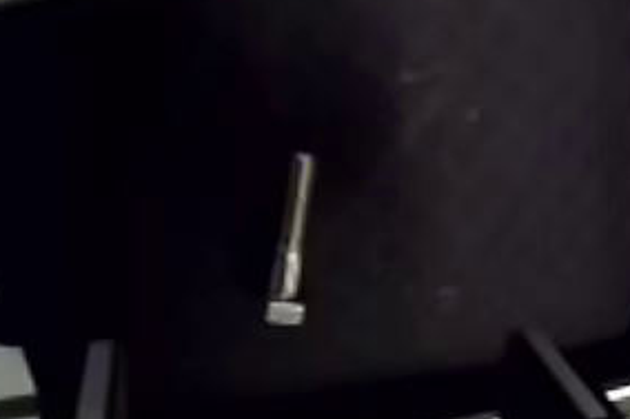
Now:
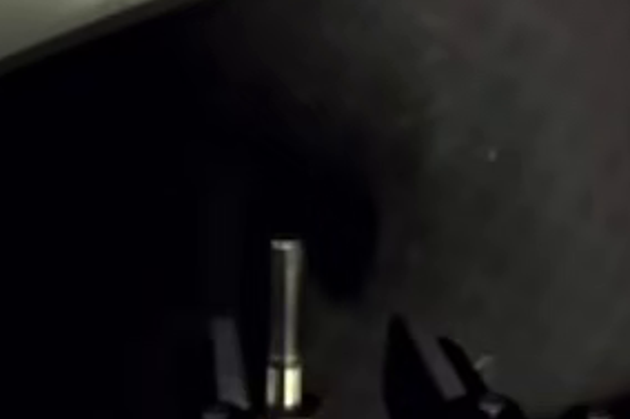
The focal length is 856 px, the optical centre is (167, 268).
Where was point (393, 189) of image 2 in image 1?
[392, 130]
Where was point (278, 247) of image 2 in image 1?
[298, 158]
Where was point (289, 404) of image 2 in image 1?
[288, 291]
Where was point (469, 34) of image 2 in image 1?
[465, 16]
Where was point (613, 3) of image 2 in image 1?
[581, 10]
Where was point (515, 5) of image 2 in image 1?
[504, 0]
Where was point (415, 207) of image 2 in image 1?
[407, 147]
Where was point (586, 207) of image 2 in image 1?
[544, 171]
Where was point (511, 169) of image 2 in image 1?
[486, 129]
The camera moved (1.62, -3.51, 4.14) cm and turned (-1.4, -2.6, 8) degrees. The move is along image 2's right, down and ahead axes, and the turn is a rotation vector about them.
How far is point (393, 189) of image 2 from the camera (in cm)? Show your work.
In image 1: (392, 130)
Lens distortion: too large to triangulate
Depth ≈ 18.1 cm
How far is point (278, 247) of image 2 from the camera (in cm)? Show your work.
In image 1: (298, 158)
Lens distortion: small
Corrected for the turn = (298, 158) rotated by (1.4, 2.6, -8) degrees = (320, 116)
Shift in y = 116 − 247 = -131 px
Pixels from centre = 116 − 268 = -152 px
Depth = (focal length × move down − pixels from centre × move ahead) ÷ shift = (856 × (-3.51) − (-152) × 4.14) ÷ (-131) = (-3004.56 − (-629.28)) ÷ (-131) = -2375.28 ÷ (-131) = 18.1 cm
